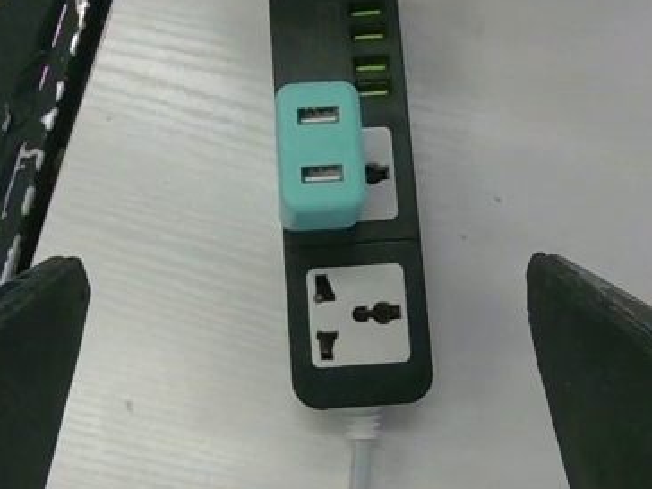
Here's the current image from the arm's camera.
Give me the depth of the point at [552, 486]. approx. 0.29 m
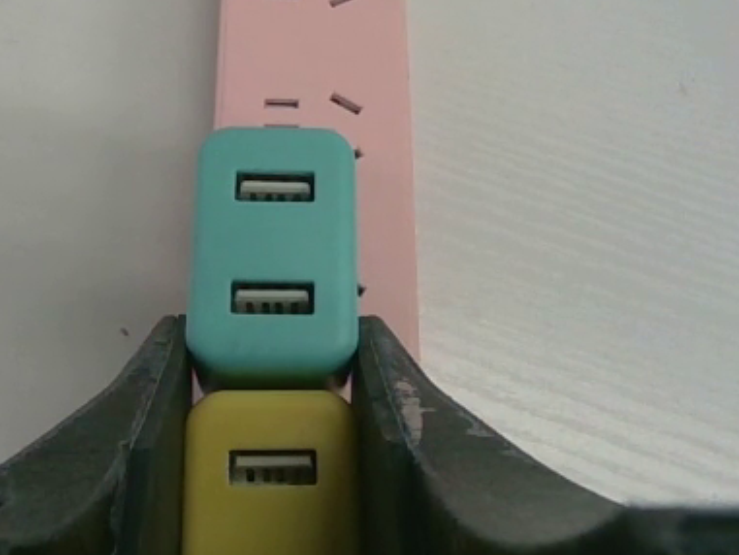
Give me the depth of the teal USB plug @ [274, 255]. approx. 0.13 m
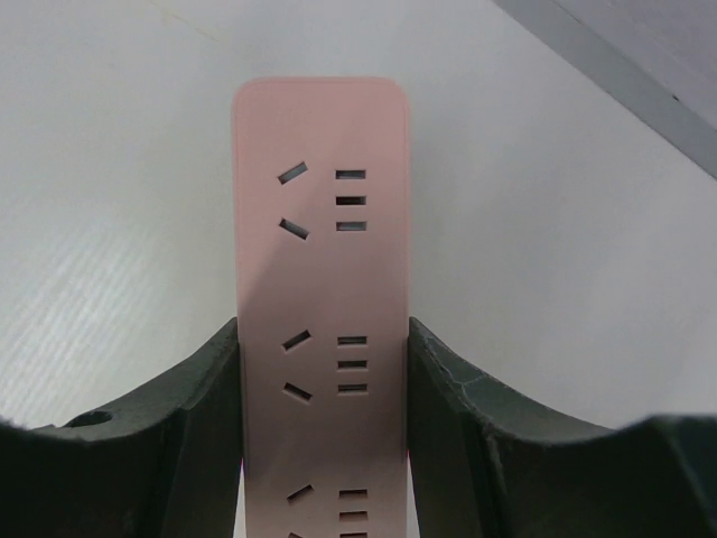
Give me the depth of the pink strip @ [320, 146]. approx. 0.12 m
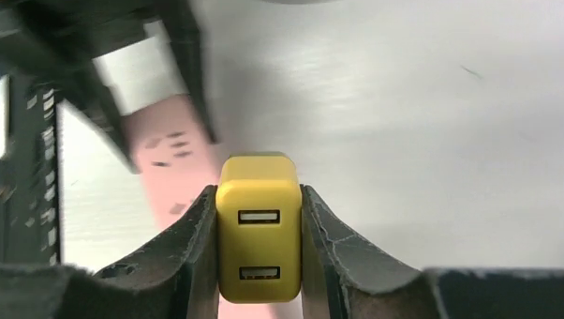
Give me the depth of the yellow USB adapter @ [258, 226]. approx. 0.12 m
